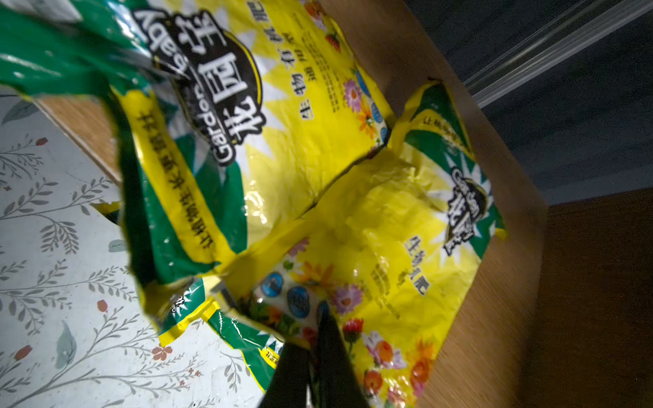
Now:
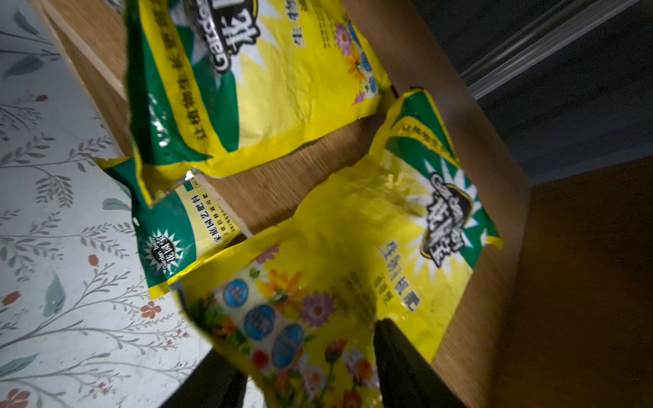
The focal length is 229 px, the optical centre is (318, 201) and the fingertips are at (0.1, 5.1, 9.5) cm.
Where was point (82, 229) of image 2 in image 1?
[89, 274]
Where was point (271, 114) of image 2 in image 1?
[281, 202]
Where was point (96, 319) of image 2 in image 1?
[108, 366]
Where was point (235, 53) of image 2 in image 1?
[239, 143]
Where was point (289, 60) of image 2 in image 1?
[297, 139]
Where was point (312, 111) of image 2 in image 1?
[322, 183]
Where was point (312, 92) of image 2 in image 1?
[322, 165]
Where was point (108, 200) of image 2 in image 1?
[114, 242]
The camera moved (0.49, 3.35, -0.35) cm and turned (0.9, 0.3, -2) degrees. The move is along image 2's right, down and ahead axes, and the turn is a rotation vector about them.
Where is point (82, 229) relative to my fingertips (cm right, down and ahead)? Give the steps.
In image 1: (89, 274)
Lens distortion: small
Corrected for the turn = (89, 274) rotated by (-0.9, -0.3, 2) degrees = (83, 270)
Parallax in y = 270 - 229 = 41 px
Pixels from centre = 270 - 201 = 69 px
Depth = (focal length · move down - pixels from centre · move ahead) / parallax = (229 · 3.35 - 69 · (-0.35)) / 41 = (767.15 - (-24.15)) / 41 = 791.3 / 41 = 19.3 cm
Right of the camera = (x - centre x) · depth / focal length = (82 - 318) · 19.3 / 229 = -19.9 cm
Down from the camera = (y - centre y) · depth / focal length = (229 - 201) · 19.3 / 229 = 2.4 cm
From the fingertips = (right, down, depth) - fingertips = (-19.9, 2.4, 19.3) - (0.1, 5.1, 9.5) = (-20.0, -2.7, 9.8) cm
Is that point where the fingertips would close? no
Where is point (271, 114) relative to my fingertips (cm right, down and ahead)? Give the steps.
In image 1: (281, 202)
Lens distortion: small
Corrected for the turn = (281, 202) rotated by (-0.9, -0.3, 2) degrees = (280, 204)
Parallax in y = 204 - 114 = 90 px
Pixels from centre = 204 - 201 = 3 px
Depth = (focal length · move down - pixels from centre · move ahead) / parallax = (229 · 3.35 - 3 · (-0.35)) / 90 = (767.15 - (-1.05)) / 90 = 768.2 / 90 = 8.5 cm
Right of the camera ≈ -1.7 cm
Down from the camera ≈ -3.0 cm
From the fingertips = (right, down, depth) - fingertips = (-1.7, -3.0, 8.5) - (0.1, 5.1, 9.5) = (-1.8, -8.1, -1.0) cm
Is that point where the fingertips would close? no
